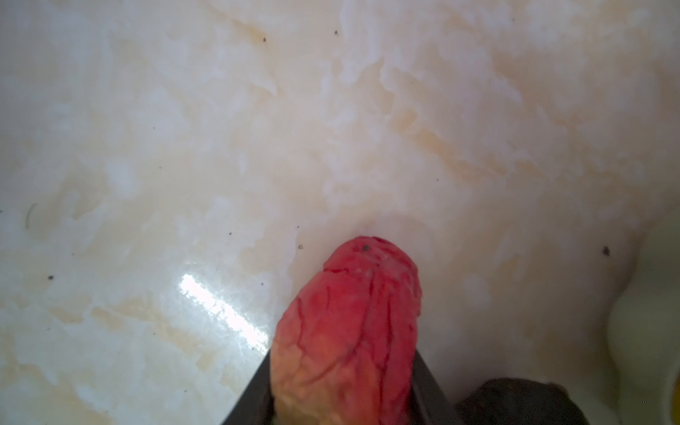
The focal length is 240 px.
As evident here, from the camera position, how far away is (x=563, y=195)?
0.399ft

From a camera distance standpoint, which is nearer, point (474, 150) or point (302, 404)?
point (302, 404)

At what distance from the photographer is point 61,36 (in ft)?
0.34

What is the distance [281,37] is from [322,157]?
0.06 metres

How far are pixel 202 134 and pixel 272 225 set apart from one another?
0.164 feet

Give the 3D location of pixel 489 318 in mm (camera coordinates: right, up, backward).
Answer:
(74, -49, -120)

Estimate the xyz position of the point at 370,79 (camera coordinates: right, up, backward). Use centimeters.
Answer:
(1.4, 5.9, -11.4)

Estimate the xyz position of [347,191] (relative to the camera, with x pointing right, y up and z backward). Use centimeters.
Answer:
(0.4, 0.9, -11.5)

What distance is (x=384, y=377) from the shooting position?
0.208 feet

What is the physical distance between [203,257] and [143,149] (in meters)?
0.05

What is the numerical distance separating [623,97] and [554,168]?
50 mm

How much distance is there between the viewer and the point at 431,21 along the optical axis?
0.378 ft

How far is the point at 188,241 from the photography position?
11.1 cm

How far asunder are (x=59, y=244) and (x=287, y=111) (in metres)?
0.12

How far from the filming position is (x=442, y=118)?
0.12 m

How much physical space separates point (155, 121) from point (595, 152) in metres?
0.21

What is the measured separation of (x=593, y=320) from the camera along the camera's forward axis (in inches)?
4.87

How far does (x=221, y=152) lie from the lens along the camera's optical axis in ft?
0.36

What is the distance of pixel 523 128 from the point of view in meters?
0.12

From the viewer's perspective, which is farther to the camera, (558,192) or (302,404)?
(558,192)
